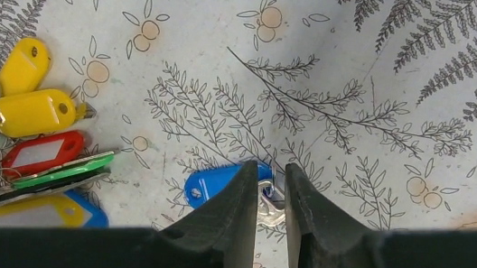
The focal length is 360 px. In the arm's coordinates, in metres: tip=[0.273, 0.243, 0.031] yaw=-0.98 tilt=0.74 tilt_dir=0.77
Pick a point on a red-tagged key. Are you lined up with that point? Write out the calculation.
Red-tagged key: at (32, 156)
Going straight down, the gripper lands at: (279, 156)
Offset right in the image ≈ -0.127 m
Offset up in the image ≈ -0.003 m
Image right, in the arm's axes = (cos(yaw), sin(yaw)) = (cos(-0.98), sin(-0.98)) = (0.557, -0.830)
Image up, in the arm's axes = (-sin(yaw), cos(yaw)) = (0.830, 0.557)
Move = offset right × image right + offset up × image up = -0.127 × (0.557, -0.830) + (-0.003) × (0.830, 0.557) = (-0.073, 0.104) m
Target = tip + move = (0.273, 0.243) + (-0.073, 0.104) = (0.200, 0.347) m
Length of the move = √((-0.073)² + 0.104²) = 0.127 m
Lined up (within 0.02 m)? 0.127 ≥ 0.02, so no
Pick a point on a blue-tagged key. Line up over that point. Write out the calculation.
Blue-tagged key: at (203, 185)
Going straight down, the gripper lands at: (279, 156)
Offset right in the image ≈ -0.039 m
Offset up in the image ≈ -0.016 m
Image right, in the arm's axes = (cos(yaw), sin(yaw)) = (cos(-0.98), sin(-0.98)) = (0.557, -0.830)
Image up, in the arm's axes = (-sin(yaw), cos(yaw)) = (0.830, 0.557)
Move = offset right × image right + offset up × image up = -0.039 × (0.557, -0.830) + (-0.016) × (0.830, 0.557) = (-0.035, 0.023) m
Target = tip + move = (0.273, 0.243) + (-0.035, 0.023) = (0.238, 0.266) m
Length of the move = √((-0.035)² + 0.023²) = 0.042 m
Lined up already (within 0.02 m)? 0.042 ≥ 0.02, so no
